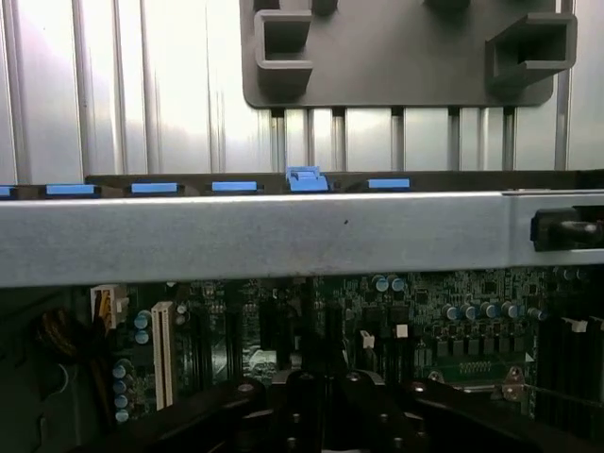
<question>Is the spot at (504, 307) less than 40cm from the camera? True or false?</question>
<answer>True.</answer>
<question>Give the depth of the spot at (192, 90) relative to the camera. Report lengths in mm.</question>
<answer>Somewhere near 236mm.</answer>
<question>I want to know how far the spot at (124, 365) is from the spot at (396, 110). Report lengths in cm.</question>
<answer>Estimated: 23.7cm.</answer>
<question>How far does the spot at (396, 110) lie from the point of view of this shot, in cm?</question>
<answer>24.9cm or so.</answer>
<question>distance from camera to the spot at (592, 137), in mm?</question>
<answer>261mm from the camera.</answer>
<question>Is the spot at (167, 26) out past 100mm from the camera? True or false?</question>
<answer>True.</answer>
